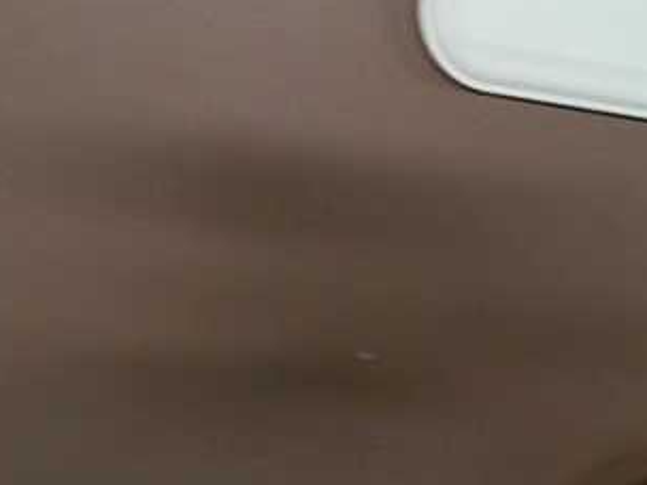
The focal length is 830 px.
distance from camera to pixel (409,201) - 36.5 centimeters
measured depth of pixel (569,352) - 38.9 centimeters
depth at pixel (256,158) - 35.6 centimeters
